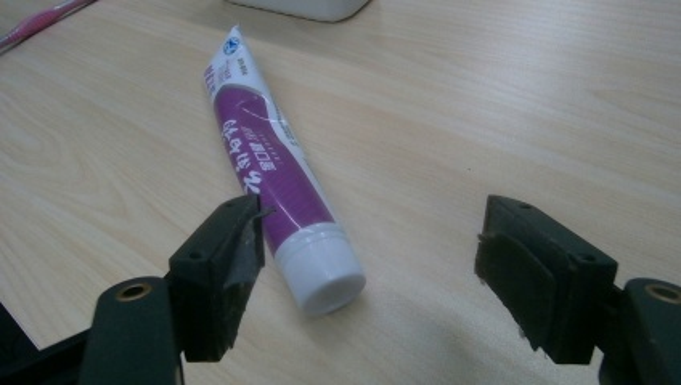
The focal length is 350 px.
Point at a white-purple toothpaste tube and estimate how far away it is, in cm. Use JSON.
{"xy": [305, 238], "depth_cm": 12.6}
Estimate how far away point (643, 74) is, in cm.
19.2
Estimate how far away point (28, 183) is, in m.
0.210
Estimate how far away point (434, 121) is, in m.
0.194
